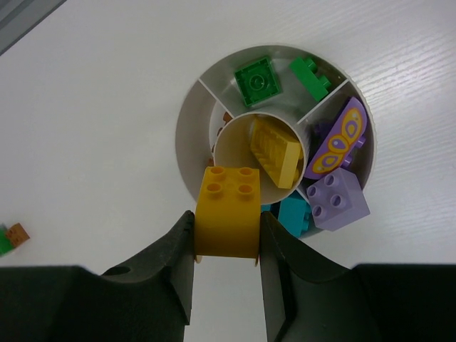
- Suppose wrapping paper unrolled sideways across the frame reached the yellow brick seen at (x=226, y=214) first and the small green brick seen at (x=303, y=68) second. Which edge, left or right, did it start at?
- left
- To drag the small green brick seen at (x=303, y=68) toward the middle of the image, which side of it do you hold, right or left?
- left
